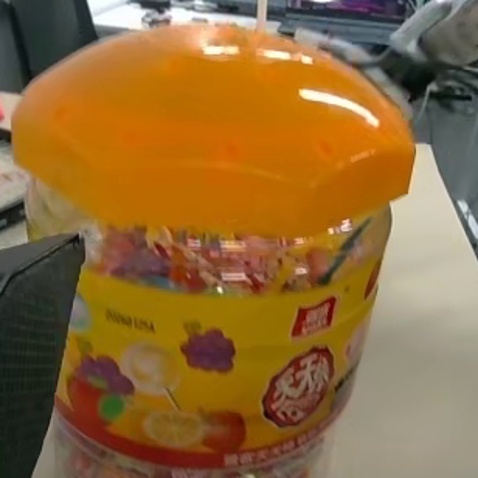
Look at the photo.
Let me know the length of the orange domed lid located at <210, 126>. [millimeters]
118 mm, roughly.
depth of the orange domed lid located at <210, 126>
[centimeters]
15.9 cm from the camera.
